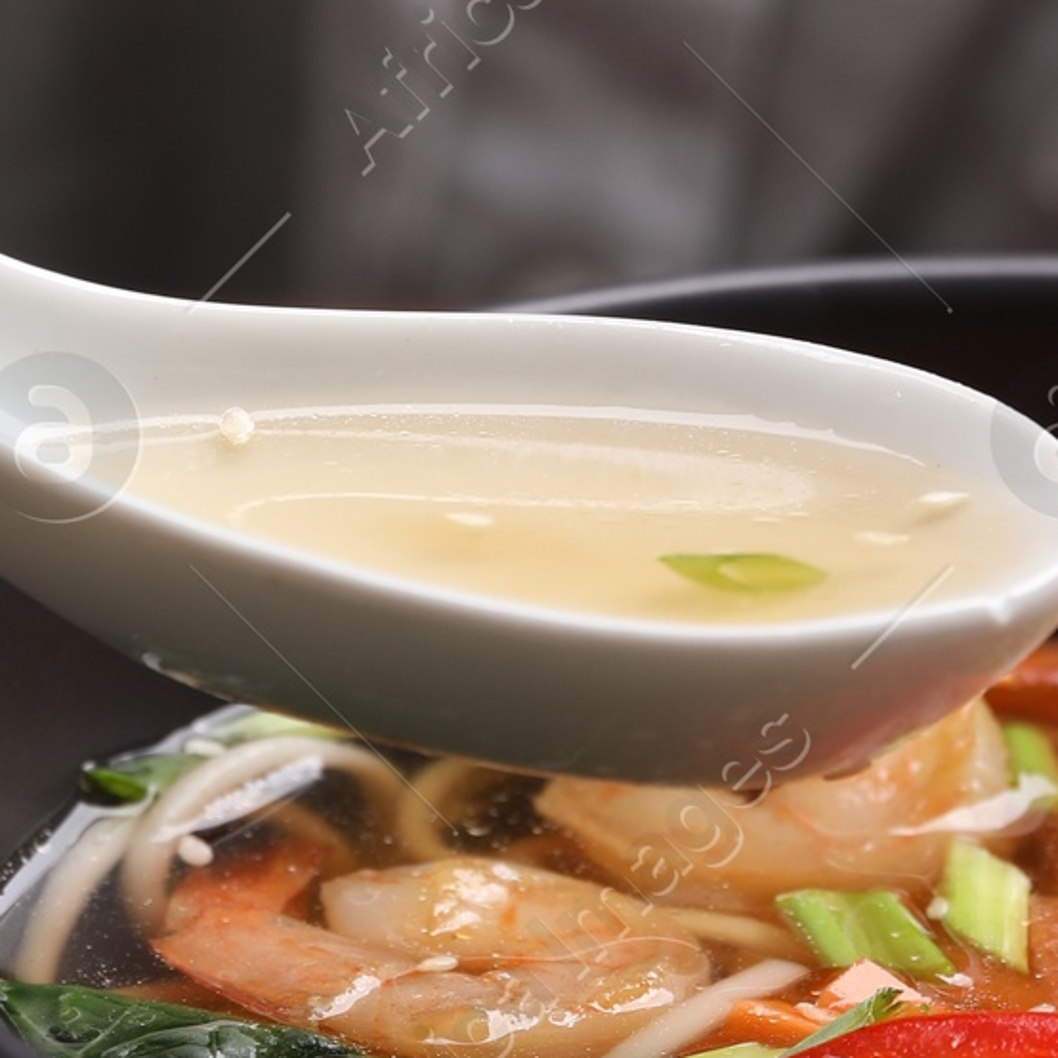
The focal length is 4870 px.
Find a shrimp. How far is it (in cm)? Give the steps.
Pixel: (434, 959)
Opposite edges: (163, 927), (703, 986)
Size in pixels = √((703 - 163)² + (986 - 927)²) = 543 px
Real size ≈ 4.0 cm
Distance from the camera = focal length · real size / size in pixels = 4870 · 4.0 / 543 = 35.9 cm
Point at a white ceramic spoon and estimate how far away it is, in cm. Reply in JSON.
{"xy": [232, 596], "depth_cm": 31.5}
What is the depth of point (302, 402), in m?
0.351
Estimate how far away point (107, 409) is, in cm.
34.5
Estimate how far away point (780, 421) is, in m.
0.350
